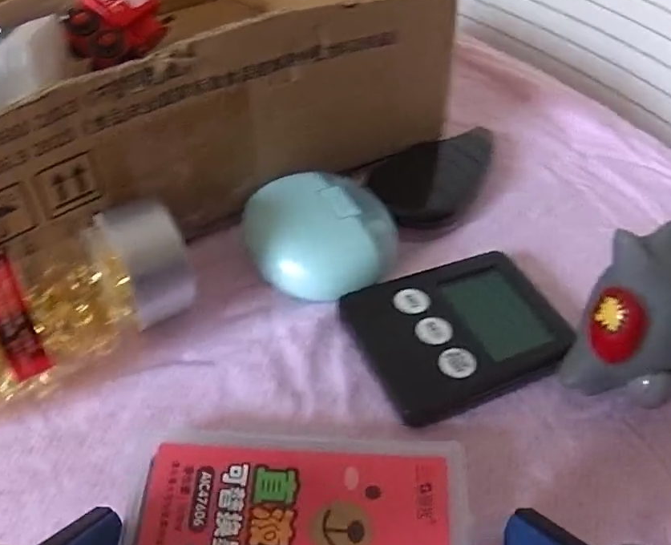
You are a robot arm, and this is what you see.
> Kindly provide the distance between the point at [107, 255] and the point at [612, 139]. Answer in cm.
About 25.9 centimetres
> Kindly provide the distance between the point at [155, 304] and the point at [41, 208]. Answer in cm.
About 5.2 centimetres
> Kindly provide the distance between the point at [560, 473] and the point at [653, 66]. Answer in cm.
About 45.3 centimetres
> At what distance from the camera does the point at [560, 473] appear, in cm?
About 15.8 centimetres
> Distance of the point at [107, 255] from the lens, in cm?
About 16.3 centimetres
> Okay, the point at [653, 66] versus the point at [612, 139]: which one's closer to the camera?
The point at [612, 139]
> Estimate the camera's range to the point at [155, 304]. Answer in cm.
About 17.2 centimetres
> Along the viewing direction, how far away is the point at [640, 354], in cm?
About 15.0 centimetres
